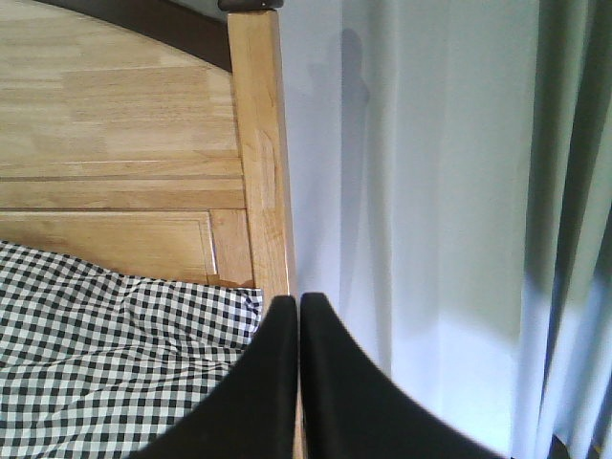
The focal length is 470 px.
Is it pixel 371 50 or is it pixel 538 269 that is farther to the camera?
pixel 538 269

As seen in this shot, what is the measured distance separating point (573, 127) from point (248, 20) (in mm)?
599

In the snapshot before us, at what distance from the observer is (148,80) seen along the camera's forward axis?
69.3cm

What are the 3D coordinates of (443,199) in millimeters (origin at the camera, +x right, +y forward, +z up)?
(245, 796, 16)

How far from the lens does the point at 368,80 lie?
75.3cm

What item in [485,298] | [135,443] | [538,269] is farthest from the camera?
[538,269]

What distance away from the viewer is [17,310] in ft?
2.27

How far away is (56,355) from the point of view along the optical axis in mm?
672

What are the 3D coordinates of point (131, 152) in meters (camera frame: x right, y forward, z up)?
(-0.255, 0.736, 0.088)

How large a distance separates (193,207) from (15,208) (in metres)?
0.31

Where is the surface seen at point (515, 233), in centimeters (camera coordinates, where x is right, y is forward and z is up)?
(35.8, 78.2, -4.0)

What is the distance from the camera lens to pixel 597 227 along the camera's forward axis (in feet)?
2.80

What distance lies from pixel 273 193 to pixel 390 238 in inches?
8.03

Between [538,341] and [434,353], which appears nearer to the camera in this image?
[434,353]

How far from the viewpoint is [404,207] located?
767mm

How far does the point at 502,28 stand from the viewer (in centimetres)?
70.8

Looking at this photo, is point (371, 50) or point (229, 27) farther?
point (371, 50)

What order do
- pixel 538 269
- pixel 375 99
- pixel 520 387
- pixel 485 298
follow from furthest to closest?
pixel 520 387, pixel 538 269, pixel 485 298, pixel 375 99

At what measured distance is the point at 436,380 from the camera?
869mm

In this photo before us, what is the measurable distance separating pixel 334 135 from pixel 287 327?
0.74m

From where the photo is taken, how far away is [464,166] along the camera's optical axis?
0.78 meters

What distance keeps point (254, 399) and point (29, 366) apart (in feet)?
2.27

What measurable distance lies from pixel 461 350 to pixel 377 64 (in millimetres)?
517
